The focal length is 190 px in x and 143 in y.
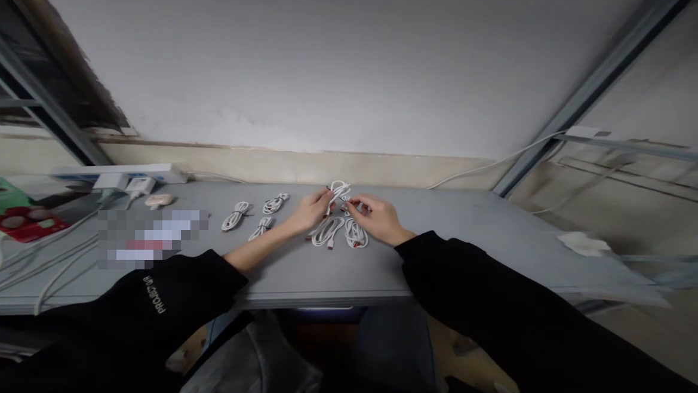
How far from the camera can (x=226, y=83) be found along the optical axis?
0.405 meters

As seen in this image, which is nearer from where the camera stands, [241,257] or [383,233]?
[241,257]

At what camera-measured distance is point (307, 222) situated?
26.8cm

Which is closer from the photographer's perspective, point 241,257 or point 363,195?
point 241,257

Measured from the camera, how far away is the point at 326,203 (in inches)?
11.85

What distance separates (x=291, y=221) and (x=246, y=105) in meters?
0.392

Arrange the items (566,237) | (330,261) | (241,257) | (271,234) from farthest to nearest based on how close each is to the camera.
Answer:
(566,237) > (330,261) > (271,234) > (241,257)

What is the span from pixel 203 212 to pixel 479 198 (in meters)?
0.739

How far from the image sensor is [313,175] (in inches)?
21.56

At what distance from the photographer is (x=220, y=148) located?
0.478 meters

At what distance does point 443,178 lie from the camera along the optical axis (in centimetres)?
60.0

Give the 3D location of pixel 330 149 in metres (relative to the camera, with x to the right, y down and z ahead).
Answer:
(-0.051, -0.164, 0.505)

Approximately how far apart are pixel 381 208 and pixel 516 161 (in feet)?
1.756

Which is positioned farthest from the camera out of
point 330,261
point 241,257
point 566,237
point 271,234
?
point 566,237

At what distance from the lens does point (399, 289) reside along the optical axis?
265mm

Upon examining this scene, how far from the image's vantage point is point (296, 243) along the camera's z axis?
1.060 feet

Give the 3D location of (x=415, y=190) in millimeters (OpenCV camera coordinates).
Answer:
(215, -25, 625)

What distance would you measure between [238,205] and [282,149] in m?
0.223

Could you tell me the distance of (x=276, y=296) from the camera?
23.9 centimetres

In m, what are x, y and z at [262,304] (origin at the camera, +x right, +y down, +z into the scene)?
(-0.115, 0.188, 0.235)

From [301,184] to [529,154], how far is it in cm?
64.3

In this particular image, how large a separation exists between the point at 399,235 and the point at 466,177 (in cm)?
44.8

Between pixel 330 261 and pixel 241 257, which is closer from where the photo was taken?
pixel 241 257
